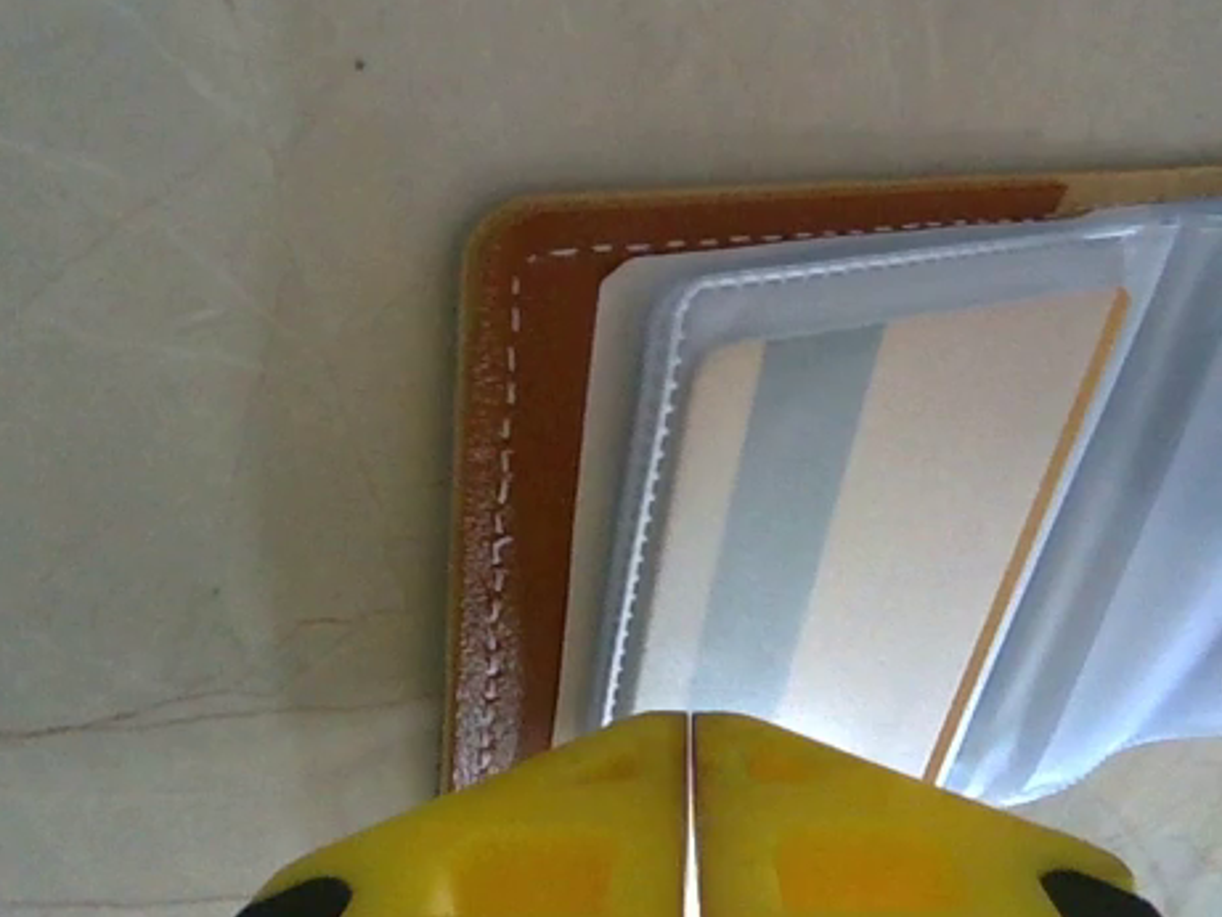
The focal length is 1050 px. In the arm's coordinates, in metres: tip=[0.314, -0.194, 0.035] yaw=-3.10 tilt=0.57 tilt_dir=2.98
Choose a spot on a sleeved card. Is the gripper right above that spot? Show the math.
Sleeved card: at (870, 504)
Where the gripper would land: (643, 705)
Offset right in the picture ≈ 0.025 m
Offset up in the picture ≈ 0.014 m
Picture right, in the arm's axes = (cos(yaw), sin(yaw)) = (cos(-3.10), sin(-3.10)) = (-0.999, -0.042)
Picture up, in the arm's axes = (-sin(yaw), cos(yaw)) = (0.042, -0.999)
Move = offset right × picture right + offset up × picture up = 0.025 × (-0.999, -0.042) + 0.014 × (0.042, -0.999) = (-0.024, -0.015) m
Target = tip + move = (0.314, -0.194) + (-0.024, -0.015) = (0.290, -0.209) m
Length of the move = √((-0.024)² + (-0.015)²) = 0.028 m
Lined up (within 0.02 m)? 0.028 ≥ 0.02, so no
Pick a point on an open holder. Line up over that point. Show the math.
Open holder: at (491, 504)
Where the gripper would land: (643, 705)
Offset right in the picture ≈ -0.011 m
Offset up in the picture ≈ 0.026 m
Picture right, in the arm's axes = (cos(yaw), sin(yaw)) = (cos(-3.10), sin(-3.10)) = (-0.999, -0.042)
Picture up, in the arm's axes = (-sin(yaw), cos(yaw)) = (0.042, -0.999)
Move = offset right × picture right + offset up × picture up = -0.011 × (-0.999, -0.042) + 0.026 × (0.042, -0.999) = (0.012, -0.026) m
Target = tip + move = (0.314, -0.194) + (0.012, -0.026) = (0.326, -0.220) m
Length of the move = √(0.012² + (-0.026)²) = 0.029 m
Lined up already (within 0.02 m)? 0.029 ≥ 0.02, so no
